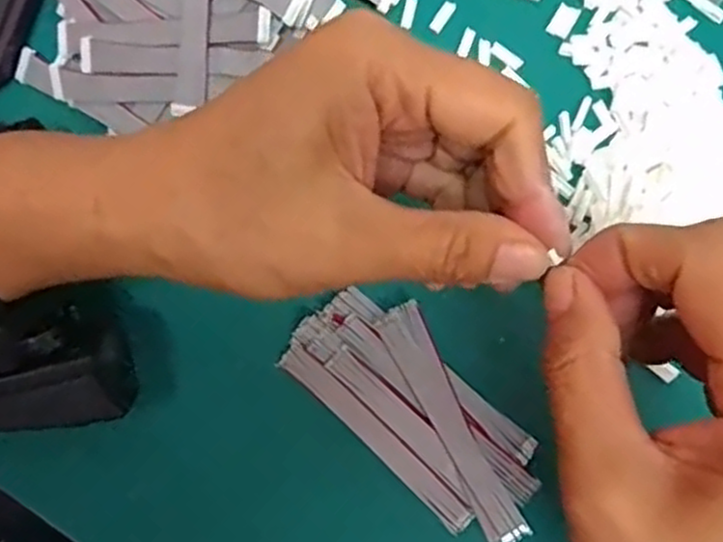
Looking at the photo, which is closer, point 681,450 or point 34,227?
point 681,450

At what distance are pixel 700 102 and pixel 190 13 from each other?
0.198 meters

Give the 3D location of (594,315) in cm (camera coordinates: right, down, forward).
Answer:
(5.7, 1.1, 17.8)

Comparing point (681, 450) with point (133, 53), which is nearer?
point (681, 450)

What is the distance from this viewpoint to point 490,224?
18.7cm

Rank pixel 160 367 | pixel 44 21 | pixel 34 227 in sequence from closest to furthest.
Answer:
pixel 34 227, pixel 160 367, pixel 44 21

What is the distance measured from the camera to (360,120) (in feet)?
0.589

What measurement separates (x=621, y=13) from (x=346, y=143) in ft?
0.581

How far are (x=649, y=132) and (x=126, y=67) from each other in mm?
203

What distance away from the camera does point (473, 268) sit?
0.189m

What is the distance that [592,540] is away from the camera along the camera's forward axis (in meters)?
0.168

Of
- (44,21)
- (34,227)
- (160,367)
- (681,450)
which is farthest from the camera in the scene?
(44,21)

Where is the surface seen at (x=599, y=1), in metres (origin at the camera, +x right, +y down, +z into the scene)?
(0.098, -0.110, 0.302)

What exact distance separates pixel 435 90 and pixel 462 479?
0.135 metres

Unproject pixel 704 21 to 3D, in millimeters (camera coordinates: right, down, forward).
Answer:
(140, -101, 300)

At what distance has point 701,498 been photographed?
153 millimetres

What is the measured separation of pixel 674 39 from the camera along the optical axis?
0.965 feet

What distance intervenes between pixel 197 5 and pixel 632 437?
21.5cm

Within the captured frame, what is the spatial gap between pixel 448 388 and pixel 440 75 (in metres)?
0.117

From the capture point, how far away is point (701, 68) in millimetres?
291

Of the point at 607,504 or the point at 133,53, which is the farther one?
the point at 133,53

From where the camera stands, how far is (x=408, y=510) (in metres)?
0.294

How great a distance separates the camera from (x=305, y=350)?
26.6cm
